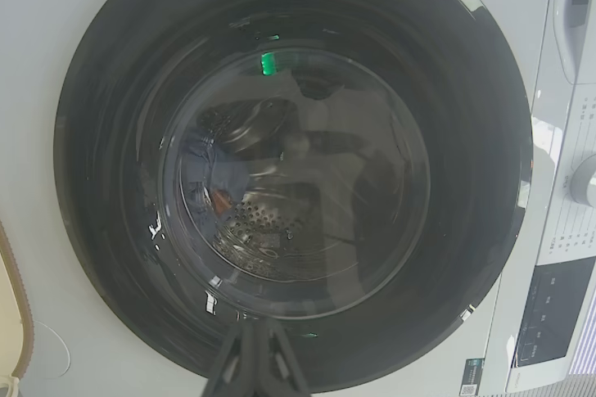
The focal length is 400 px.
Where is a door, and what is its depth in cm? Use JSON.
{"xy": [480, 135], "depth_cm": 33.8}
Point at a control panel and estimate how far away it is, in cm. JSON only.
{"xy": [549, 310], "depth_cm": 44.4}
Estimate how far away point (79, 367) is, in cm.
52.5
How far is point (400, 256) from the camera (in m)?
0.424
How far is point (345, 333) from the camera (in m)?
0.450
